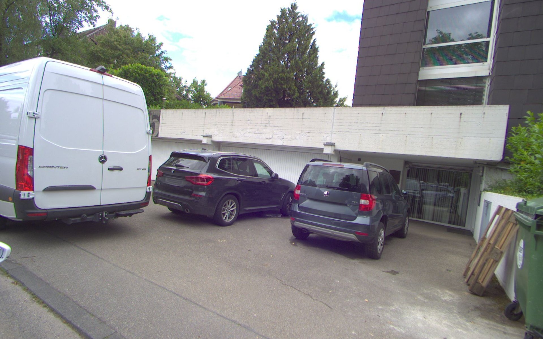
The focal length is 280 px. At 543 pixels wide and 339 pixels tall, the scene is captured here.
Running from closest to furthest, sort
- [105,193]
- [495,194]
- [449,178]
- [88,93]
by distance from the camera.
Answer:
[88,93], [105,193], [495,194], [449,178]

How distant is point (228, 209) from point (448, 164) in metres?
7.78

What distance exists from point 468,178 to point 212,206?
10.3 m

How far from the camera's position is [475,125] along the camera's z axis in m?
7.12

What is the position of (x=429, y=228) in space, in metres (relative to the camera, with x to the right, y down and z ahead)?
(4.96, 1.57, 8.83)

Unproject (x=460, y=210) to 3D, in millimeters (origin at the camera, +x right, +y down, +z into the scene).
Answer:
(6529, 1118, 9708)

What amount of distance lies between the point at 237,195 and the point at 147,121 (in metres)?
2.52

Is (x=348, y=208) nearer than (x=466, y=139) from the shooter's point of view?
Yes

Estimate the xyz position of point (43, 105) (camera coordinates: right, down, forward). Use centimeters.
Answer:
(-309, -93, 377)

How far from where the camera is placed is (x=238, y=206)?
6.59 metres

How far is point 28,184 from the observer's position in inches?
146

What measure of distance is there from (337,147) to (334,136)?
0.36m

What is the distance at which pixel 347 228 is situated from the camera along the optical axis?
186 inches

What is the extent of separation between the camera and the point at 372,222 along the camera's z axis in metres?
4.68

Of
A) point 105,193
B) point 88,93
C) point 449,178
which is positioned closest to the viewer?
point 88,93

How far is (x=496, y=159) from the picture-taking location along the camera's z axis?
6893mm

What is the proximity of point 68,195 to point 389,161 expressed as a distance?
31.4 feet

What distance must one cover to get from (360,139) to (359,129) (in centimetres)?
28

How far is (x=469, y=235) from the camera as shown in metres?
8.38

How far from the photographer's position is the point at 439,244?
22.2ft

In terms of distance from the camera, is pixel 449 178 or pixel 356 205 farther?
pixel 449 178

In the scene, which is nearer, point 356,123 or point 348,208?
point 348,208

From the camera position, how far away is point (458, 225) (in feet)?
31.9
